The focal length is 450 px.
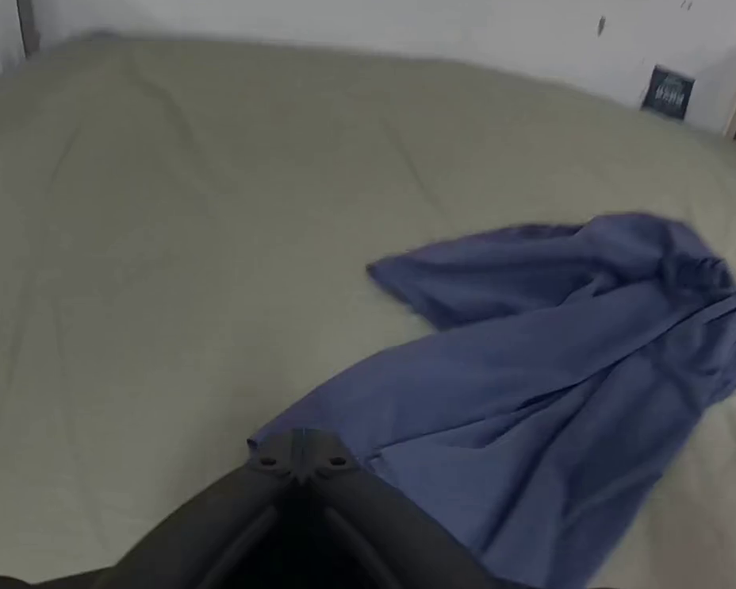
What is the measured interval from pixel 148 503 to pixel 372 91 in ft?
2.277

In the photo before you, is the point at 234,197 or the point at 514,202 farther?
the point at 514,202

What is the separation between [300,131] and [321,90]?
17.5cm

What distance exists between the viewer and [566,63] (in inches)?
41.27

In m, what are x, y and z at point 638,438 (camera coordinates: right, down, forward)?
(0.207, 0.112, 0.297)

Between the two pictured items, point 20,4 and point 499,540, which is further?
point 20,4

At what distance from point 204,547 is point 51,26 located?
1412mm

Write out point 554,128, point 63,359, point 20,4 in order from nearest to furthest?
point 63,359, point 554,128, point 20,4

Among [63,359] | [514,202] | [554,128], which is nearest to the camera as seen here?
[63,359]

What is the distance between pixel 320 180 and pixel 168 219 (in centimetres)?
17.1

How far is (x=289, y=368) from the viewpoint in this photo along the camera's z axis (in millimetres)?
308

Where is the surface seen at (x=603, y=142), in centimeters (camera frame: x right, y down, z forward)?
(44.5, -26.7, 73.8)

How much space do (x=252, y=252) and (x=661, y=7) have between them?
1308mm

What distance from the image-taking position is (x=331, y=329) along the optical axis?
1.109 feet

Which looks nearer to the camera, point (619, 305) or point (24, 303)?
point (24, 303)

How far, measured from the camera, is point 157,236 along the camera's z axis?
376mm

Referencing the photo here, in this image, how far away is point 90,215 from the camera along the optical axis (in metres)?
0.380

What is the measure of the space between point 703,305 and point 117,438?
0.524 meters

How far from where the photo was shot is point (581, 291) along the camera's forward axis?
15.17 inches

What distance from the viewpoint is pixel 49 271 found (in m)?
0.323

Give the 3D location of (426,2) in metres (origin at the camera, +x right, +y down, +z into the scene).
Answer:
(0.163, -0.703, 0.942)

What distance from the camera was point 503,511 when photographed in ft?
0.824

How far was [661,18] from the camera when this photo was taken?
36.85 inches
